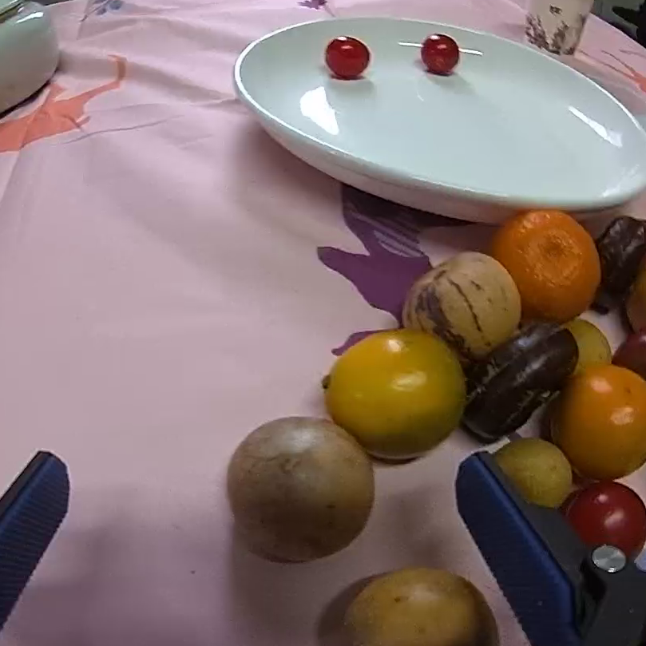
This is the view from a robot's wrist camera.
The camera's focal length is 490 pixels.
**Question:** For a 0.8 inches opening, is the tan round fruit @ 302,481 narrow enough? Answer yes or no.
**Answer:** no

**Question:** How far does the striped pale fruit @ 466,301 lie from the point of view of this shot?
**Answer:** approximately 5.6 inches

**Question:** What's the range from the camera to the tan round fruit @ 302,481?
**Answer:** approximately 4.6 inches

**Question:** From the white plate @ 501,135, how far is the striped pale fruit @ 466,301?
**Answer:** approximately 7.1 inches

